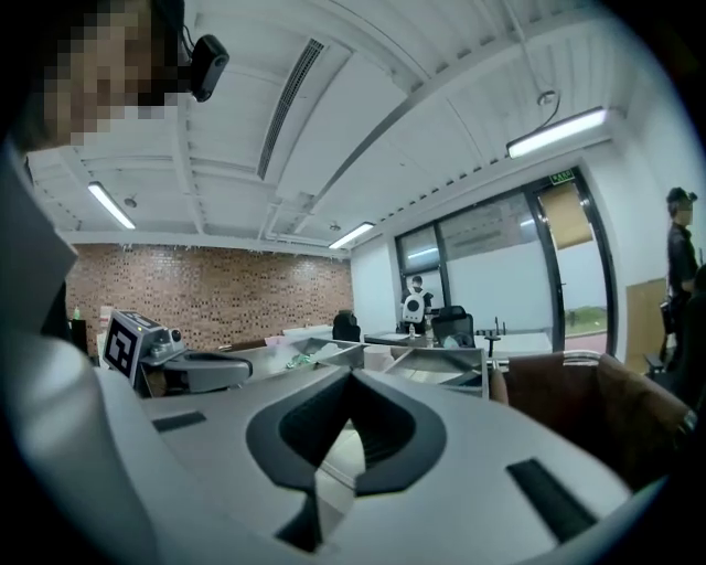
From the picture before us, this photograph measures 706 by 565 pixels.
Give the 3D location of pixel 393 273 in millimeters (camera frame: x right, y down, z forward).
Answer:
(781, -160, 3124)

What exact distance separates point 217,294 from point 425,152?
12.839ft

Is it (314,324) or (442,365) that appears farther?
(314,324)

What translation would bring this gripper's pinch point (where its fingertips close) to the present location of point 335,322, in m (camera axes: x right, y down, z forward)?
(-0.200, 0.474, 1.992)

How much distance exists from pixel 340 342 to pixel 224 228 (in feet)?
11.111

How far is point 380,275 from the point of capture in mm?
3317

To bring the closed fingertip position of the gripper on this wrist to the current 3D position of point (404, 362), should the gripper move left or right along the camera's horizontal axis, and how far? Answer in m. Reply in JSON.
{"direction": "right", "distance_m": 0.155}

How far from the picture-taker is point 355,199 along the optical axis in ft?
8.299

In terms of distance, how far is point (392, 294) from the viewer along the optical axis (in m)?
3.071

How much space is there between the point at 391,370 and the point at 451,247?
108.83 inches

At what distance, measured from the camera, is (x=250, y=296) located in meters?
2.916

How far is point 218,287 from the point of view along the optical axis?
2.624 meters

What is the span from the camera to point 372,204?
8.861ft

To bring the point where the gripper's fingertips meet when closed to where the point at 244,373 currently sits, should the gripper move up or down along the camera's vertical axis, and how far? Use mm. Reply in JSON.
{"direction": "down", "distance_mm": 59}

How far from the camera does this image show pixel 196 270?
2428mm

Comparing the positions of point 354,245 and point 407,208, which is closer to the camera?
point 407,208

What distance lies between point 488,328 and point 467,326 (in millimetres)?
800

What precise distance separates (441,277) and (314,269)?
8.346ft

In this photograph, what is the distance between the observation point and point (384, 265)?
323.7 centimetres

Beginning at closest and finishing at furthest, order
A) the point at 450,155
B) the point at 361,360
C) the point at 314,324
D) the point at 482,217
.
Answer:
1. the point at 361,360
2. the point at 450,155
3. the point at 482,217
4. the point at 314,324

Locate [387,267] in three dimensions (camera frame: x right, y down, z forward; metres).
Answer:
(0.685, -0.268, 3.170)

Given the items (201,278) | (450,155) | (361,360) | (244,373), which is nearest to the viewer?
(244,373)

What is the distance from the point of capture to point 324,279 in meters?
3.722

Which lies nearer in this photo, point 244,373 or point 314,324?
point 244,373

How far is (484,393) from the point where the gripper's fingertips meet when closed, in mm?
270

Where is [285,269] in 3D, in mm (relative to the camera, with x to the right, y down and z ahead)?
(-1377, -242, 3307)

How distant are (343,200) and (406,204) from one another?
1125mm
